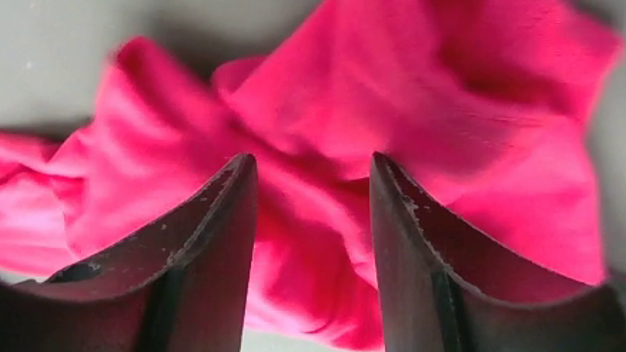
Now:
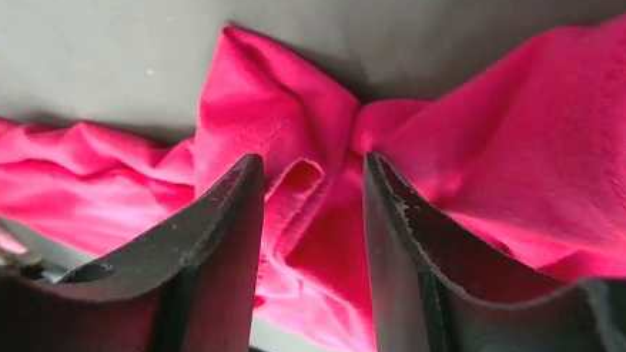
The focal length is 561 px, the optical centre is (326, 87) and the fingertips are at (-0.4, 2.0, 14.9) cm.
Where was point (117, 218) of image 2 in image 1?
[31, 226]
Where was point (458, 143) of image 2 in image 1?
[300, 89]
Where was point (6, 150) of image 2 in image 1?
out of view
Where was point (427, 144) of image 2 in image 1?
[268, 96]
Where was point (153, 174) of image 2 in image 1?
[48, 170]
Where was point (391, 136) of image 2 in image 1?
[236, 94]
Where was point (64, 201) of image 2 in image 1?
out of view
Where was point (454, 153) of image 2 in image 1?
[298, 99]
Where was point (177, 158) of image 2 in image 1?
[69, 151]
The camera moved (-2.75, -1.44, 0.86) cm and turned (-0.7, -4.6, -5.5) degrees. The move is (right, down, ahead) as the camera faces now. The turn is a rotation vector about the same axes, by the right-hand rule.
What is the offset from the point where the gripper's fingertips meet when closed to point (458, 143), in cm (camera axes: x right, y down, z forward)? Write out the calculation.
In image 1: (300, 89)
Lens distortion: small
Corrected for the turn = (300, 89) rotated by (0.7, 4.6, 5.5) degrees = (345, 82)
Shift in x = 345 - 458 = -113 px
Pixels from centre = 345 - 326 = 19 px
Depth = (focal length * move right - pixels from centre * move ahead) / shift = (561 * (-2.75) - 19 * 0.86) / (-113) = (-1542.75 - 16.34) / (-113) = -1559.09 / (-113) = 13.8 cm
Right of the camera = (x - centre x) * depth / focal length = (458 - 326) * 13.8 / 561 = 3.2 cm
Down from the camera = (y - centre y) * depth / focal length = (143 - 87) * 13.8 / 561 = 1.4 cm
Offset = (right, down, depth) - fingertips = (3.2, 1.4, 13.8) - (-0.4, 2.0, 14.9) = (3.6, -0.6, -1.1) cm
Between the fingers? maybe
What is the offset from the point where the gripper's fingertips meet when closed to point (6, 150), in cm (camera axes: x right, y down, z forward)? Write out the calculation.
In image 1: out of view, so can't triangulate
Depth by eye ~ 31.0 cm
Right of the camera ~ -17.9 cm
Down from the camera ~ 3.5 cm
Offset = (right, down, depth) - fingertips = (-17.9, 3.5, 31.0) - (-0.4, 2.0, 14.9) = (-17.5, 1.5, 16.1) cm
Between the fingers? no
